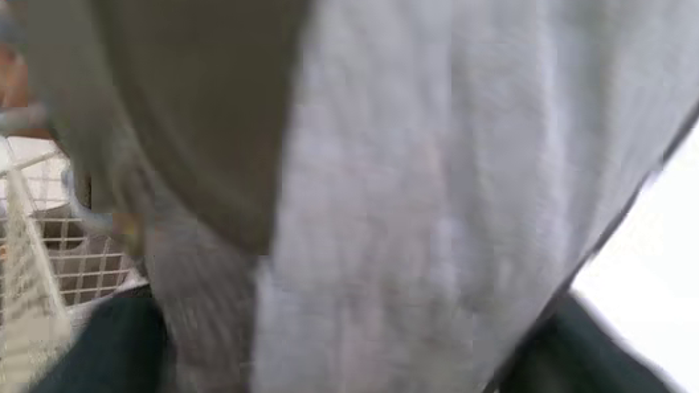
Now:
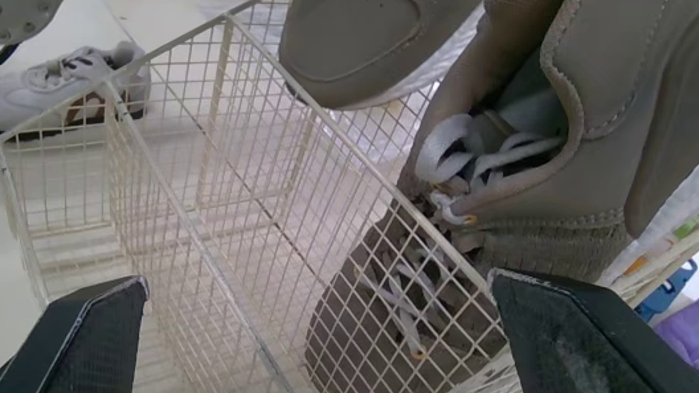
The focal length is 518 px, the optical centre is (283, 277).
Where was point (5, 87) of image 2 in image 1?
out of view
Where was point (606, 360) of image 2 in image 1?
on the gripper
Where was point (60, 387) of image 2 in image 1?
on the gripper
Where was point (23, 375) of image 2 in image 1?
on the gripper
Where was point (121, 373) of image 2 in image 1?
on the gripper
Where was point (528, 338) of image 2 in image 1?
on the gripper
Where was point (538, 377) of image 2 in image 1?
on the gripper
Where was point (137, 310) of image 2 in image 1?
on the gripper
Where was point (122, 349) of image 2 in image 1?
on the gripper
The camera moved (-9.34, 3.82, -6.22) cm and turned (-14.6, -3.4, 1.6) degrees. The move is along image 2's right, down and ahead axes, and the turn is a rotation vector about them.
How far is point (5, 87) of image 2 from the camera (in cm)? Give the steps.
Match in image 1: out of view, so can't triangulate
Depth ≈ 42.8 cm
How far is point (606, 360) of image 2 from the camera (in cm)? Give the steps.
Match in image 1: it moves with the camera, so can't triangulate
Depth ≈ 6.6 cm
